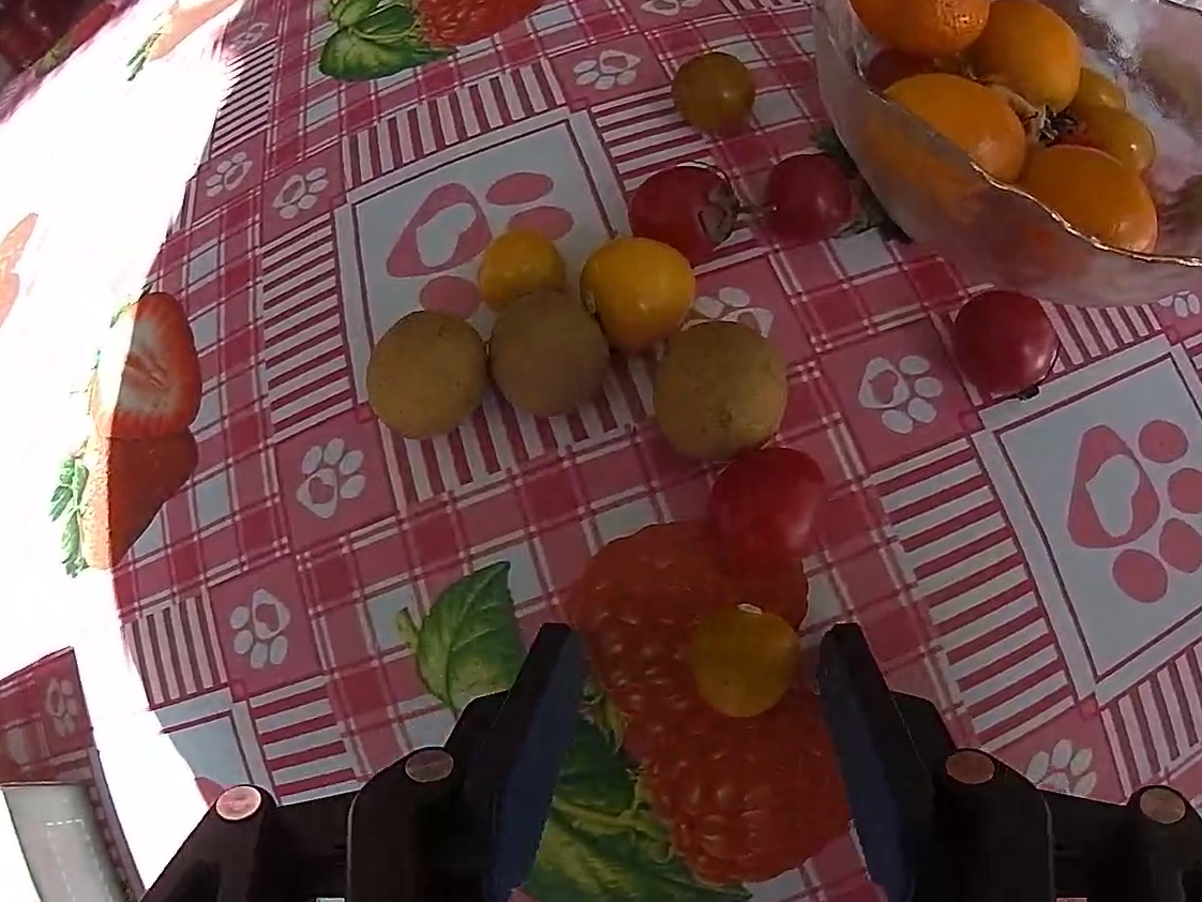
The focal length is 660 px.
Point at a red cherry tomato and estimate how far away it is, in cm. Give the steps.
Position in the image: (768, 495)
Endpoints: (766, 447), (766, 571)
Size in pixels = 571 − 447 = 124 px
Actual size ≈ 2.3 cm
Depth = focal length × actual size ÷ size in pixels = 660 × 2.3 ÷ 124 = 12.2 cm
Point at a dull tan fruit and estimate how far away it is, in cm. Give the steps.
Position in the image: (721, 384)
Endpoints: (720, 321), (720, 459)
Size in pixels = 459 − 321 = 138 px
Actual size ≈ 2.6 cm
Depth = focal length × actual size ÷ size in pixels = 660 × 2.6 ÷ 138 = 12.4 cm
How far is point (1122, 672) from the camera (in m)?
0.124
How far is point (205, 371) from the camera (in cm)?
14.4
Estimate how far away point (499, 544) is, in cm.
13.3
